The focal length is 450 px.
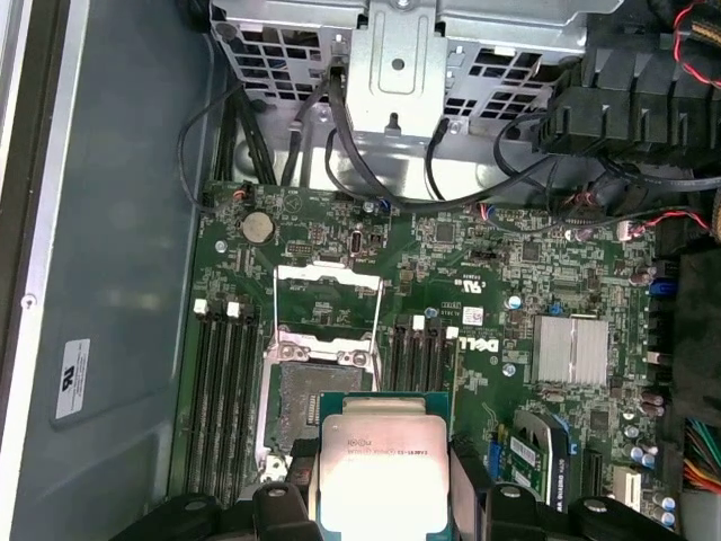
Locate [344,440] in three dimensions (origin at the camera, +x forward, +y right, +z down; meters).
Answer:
(0.150, -0.005, 0.055)

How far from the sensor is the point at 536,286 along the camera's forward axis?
29.5cm

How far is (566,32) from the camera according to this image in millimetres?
225

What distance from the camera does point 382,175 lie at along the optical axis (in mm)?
315

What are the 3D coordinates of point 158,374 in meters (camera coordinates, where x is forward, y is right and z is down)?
(0.258, -0.116, 0.058)

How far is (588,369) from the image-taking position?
28.0 centimetres

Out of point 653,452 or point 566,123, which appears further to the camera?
point 653,452

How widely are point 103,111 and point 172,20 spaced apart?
0.096 m

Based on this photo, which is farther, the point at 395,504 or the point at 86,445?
the point at 86,445

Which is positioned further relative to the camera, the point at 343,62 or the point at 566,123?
the point at 343,62

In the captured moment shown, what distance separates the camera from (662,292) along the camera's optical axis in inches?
11.33

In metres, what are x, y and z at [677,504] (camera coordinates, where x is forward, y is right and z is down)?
(0.280, 0.202, 0.145)

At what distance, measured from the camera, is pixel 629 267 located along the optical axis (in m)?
0.296

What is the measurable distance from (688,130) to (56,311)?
0.300 meters

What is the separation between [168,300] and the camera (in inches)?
10.38

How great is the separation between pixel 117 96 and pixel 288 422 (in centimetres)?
20.2

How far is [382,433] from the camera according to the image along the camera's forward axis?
0.151 meters

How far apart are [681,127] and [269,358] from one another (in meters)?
0.265

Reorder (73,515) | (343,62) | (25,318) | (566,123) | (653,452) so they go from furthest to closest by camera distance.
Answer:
(653,452)
(343,62)
(566,123)
(73,515)
(25,318)

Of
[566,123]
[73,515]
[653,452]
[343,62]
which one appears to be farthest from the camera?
[653,452]

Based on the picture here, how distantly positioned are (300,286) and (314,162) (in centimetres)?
9.0

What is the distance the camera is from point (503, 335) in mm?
292

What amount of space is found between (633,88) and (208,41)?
25.2 cm
